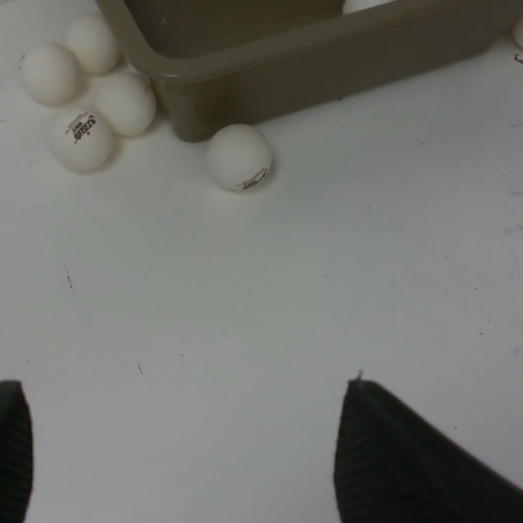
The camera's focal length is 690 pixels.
How broad is the ball at pixel [239, 150]?
A: 16.1 centimeters
B: 3.9 centimeters
C: 7.9 centimeters
D: 1.9 centimeters
Answer: B
What distance separates the ball at pixel [239, 150] from the camera?
A: 10.3 centimeters
B: 20.5 centimeters
C: 81.4 centimeters
D: 40.9 centimeters
Answer: D
